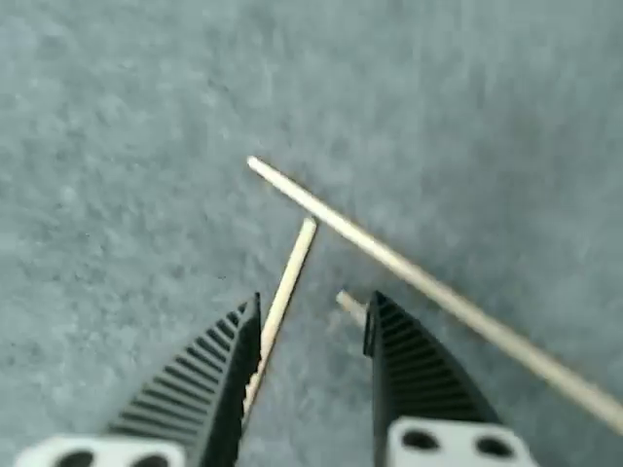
[request] What's the camera's distance to the point at (270,419) in millimeters? A rough figure will do.
[reply] 157mm
[request] Find the depth of the loose chopstick @ (293,266). I need it in millimeters. A rough figure will do.
[reply] 156mm
[request] Tell me the distance from the camera to the carpet @ (118,117). I need it in millimeters. A rough figure will do.
[reply] 165mm
[request] What's the z-distance of the point at (14,433) from the camera in millimeters? A rough figure will do.
[reply] 162mm
[request] Could you figure out which of the point at (389,330) and the point at (293,384) is farther away?
[reply] the point at (293,384)
[request] From this vantage point, how far off is the point at (254,225) in millimeters? A rough figure will do.
[reply] 157mm
[request] Determine the distance from the loose chopstick @ (293,266) to the point at (389,330). I need it in millimeters. A rough figure will do.
[reply] 54mm
